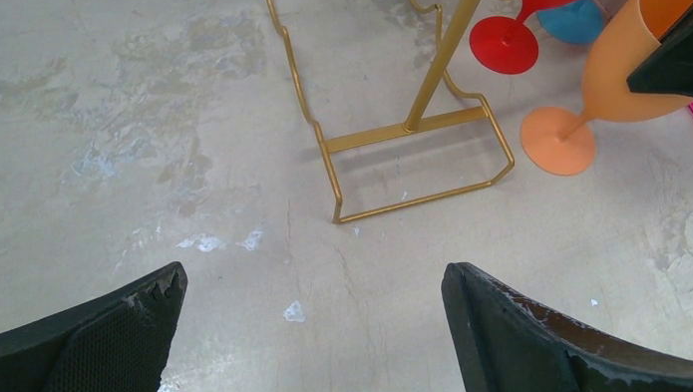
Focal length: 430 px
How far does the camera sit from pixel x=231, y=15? 0.438 metres.
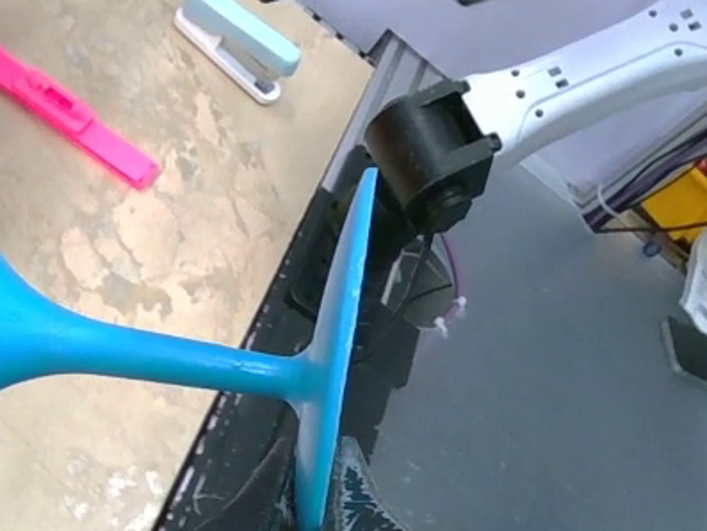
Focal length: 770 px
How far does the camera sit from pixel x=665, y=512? 0.675 metres.
